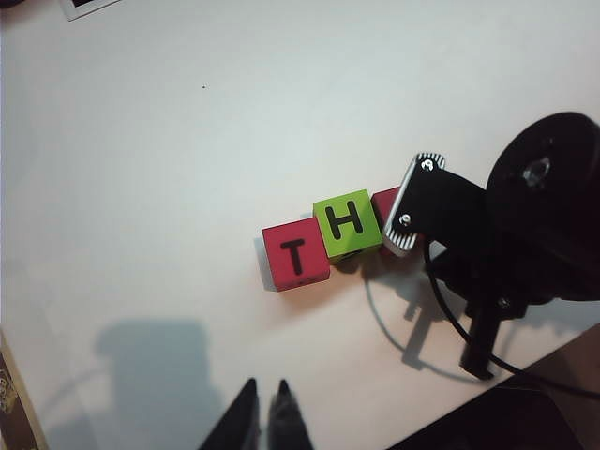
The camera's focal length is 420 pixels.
Input: I'd like to know the width of the green block located at (348, 222).
Output: 4.9 cm, roughly.
Input: For the log: distance between the red block located at (295, 255) and the green block located at (348, 222)?
Output: About 5.4 cm apart.
Input: Depth to the red block located at (295, 255), please.
Output: It's about 36.6 cm away.
